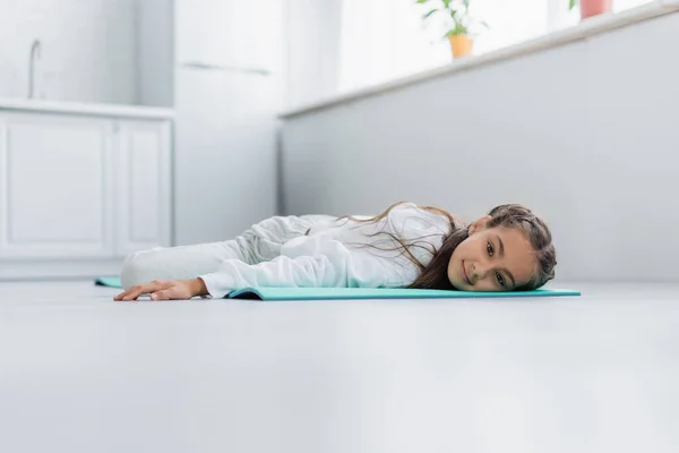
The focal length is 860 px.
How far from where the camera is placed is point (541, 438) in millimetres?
506

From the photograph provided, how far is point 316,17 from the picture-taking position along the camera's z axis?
196 inches

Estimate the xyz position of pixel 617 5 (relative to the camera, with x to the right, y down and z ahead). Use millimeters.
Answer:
(1016, -809, 3146)

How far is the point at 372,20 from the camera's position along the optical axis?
463cm

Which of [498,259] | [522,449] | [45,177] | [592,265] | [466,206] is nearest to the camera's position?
[522,449]

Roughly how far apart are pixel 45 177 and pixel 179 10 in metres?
1.16

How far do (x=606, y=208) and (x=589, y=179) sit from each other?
0.12 m

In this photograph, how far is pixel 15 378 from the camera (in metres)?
0.73

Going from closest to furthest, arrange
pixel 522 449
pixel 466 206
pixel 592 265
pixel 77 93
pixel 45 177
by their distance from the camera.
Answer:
1. pixel 522 449
2. pixel 592 265
3. pixel 466 206
4. pixel 45 177
5. pixel 77 93

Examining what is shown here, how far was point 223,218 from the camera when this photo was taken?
15.7 ft

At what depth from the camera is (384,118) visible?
3930mm

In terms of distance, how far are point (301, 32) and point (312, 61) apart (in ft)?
0.59

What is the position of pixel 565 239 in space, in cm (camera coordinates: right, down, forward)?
(76, 4, 291)

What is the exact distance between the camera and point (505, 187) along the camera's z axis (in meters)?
3.15

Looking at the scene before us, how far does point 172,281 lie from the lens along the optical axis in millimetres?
1888

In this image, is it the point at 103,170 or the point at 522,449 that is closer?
the point at 522,449

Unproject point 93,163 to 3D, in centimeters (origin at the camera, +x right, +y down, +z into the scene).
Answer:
(-123, -31, 431)

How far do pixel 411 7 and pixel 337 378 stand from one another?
3.82 m

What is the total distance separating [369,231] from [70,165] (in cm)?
256

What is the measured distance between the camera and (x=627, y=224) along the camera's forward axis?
2660 millimetres

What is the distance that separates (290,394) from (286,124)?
4.30 m

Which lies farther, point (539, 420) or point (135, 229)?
point (135, 229)

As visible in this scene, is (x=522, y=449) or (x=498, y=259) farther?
(x=498, y=259)
